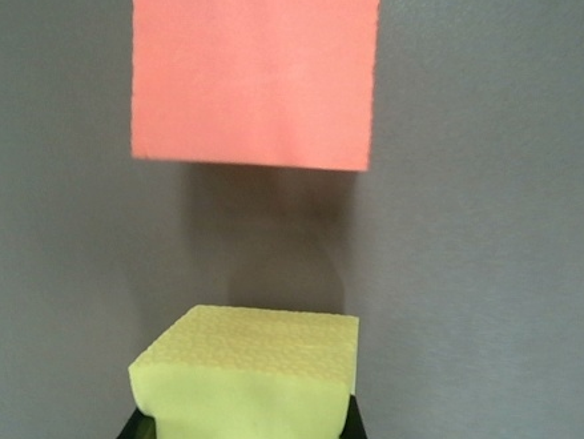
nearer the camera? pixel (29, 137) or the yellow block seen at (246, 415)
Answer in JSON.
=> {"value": "yellow block seen at (246, 415)"}
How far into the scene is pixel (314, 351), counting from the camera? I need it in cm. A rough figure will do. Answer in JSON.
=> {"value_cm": 14}
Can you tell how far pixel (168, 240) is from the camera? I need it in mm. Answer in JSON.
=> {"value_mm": 199}
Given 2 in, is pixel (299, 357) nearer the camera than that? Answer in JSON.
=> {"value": false}
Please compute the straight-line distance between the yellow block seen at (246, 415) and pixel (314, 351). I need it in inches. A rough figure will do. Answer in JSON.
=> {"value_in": 1}
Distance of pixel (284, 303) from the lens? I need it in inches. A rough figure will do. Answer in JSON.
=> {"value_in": 8}
